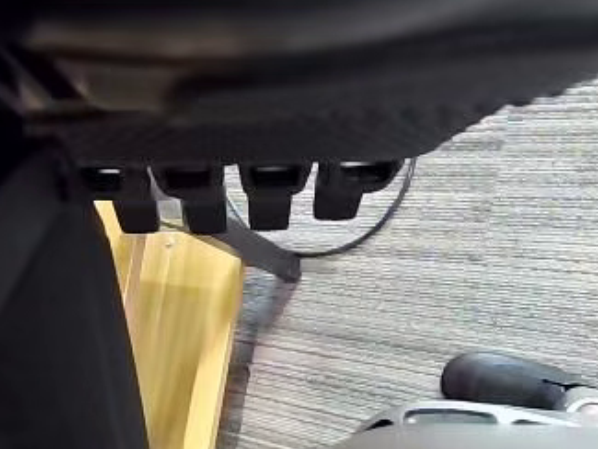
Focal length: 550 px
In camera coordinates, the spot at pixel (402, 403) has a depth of 0.56m.
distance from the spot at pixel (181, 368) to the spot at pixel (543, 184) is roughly 0.39m
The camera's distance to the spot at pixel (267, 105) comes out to 0.06m.
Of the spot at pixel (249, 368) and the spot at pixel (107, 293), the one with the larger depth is the spot at pixel (249, 368).
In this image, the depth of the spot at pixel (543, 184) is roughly 0.58m.
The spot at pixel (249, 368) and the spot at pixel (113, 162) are 0.58m apart.
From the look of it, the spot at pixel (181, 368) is 0.53m from the camera.
